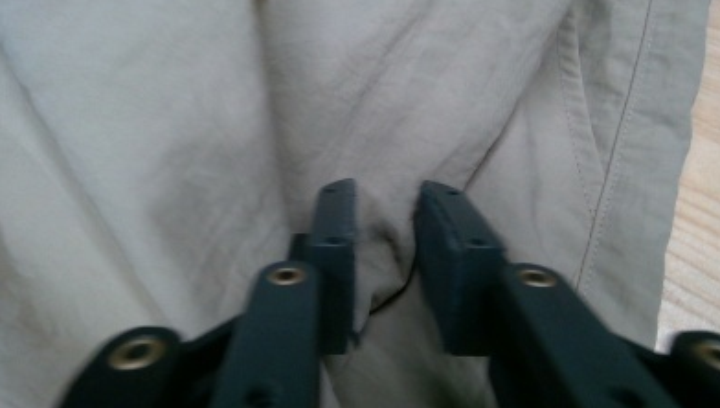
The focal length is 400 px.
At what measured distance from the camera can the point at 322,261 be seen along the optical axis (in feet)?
0.245

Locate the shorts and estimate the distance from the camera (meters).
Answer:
(177, 120), 0.115 meters

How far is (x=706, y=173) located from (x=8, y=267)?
200mm

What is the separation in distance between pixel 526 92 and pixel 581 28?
36 mm

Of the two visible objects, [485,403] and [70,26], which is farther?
[70,26]

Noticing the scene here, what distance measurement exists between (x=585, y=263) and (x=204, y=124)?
0.106m

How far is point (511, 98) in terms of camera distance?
11.6 cm

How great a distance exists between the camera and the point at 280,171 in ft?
0.378

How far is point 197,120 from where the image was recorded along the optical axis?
4.54 inches

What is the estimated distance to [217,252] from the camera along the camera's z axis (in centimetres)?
10.0

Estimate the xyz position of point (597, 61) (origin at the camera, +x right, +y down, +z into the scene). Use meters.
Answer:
(0.073, -0.044, 0.122)

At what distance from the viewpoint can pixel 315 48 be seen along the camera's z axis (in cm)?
12.9

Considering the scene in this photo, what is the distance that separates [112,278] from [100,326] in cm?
1.2

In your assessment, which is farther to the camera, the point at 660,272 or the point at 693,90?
the point at 693,90

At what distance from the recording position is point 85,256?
0.346 ft

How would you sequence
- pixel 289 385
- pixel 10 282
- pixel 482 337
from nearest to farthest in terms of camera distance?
pixel 289 385 < pixel 482 337 < pixel 10 282

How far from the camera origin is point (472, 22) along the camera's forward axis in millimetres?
131

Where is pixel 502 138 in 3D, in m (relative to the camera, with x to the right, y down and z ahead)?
(0.040, -0.018, 0.112)
